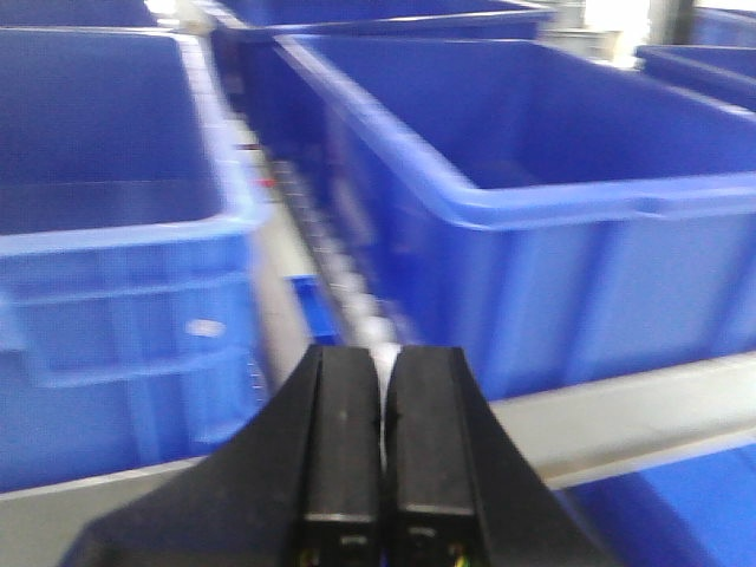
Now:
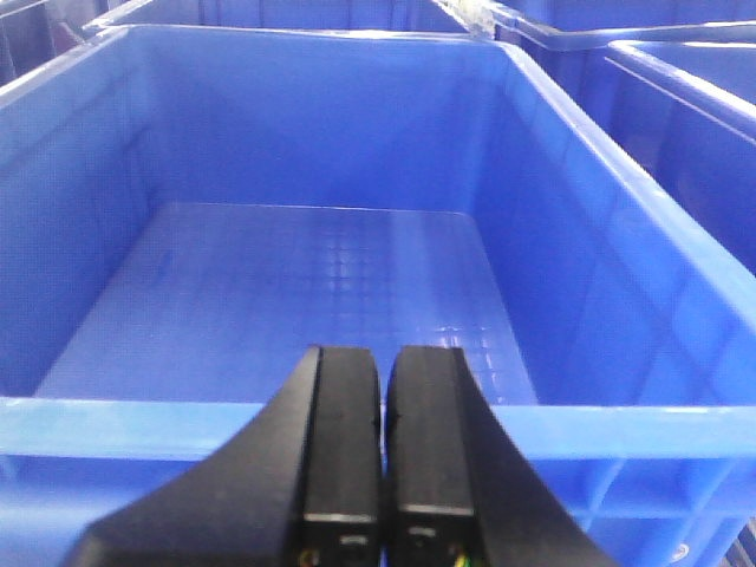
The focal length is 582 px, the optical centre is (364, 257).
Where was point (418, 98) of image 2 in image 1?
[121, 83]
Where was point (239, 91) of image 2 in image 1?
out of view
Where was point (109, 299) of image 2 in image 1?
out of view
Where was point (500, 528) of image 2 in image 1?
on the gripper
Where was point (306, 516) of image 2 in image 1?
on the gripper
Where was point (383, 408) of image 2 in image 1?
on the gripper
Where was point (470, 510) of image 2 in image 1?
on the gripper
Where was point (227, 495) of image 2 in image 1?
on the gripper
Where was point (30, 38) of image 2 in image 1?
out of view
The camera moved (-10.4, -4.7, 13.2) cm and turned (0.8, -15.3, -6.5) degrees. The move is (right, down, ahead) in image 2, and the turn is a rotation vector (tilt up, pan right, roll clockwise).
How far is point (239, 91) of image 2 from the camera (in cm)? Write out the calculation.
In image 1: out of view, so can't triangulate
Depth by eye ~ 49.2 cm
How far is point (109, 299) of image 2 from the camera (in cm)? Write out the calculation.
In image 1: out of view, so can't triangulate
Depth by eye ~ 41.4 cm
